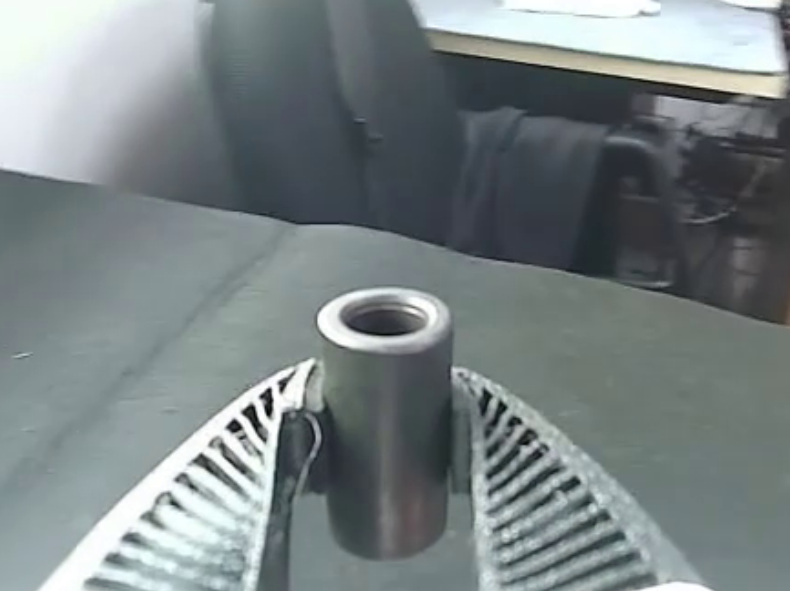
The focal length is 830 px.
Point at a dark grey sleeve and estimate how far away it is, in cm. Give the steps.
Position in the image: (385, 414)
Opposite edges: (383, 289), (395, 559)
Size in the image = sqrt((395 - 383)^2 + (559 - 289)^2) = 270 px
Actual size ≈ 4.0 cm
Distance from the camera = focal length * actual size / size in the image = 830 * 4.0 / 270 = 12.3 cm
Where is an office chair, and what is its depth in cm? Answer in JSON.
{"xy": [322, 77], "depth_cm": 55.4}
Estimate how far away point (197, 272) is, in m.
0.41
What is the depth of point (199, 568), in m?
0.09
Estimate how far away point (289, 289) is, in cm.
40.2
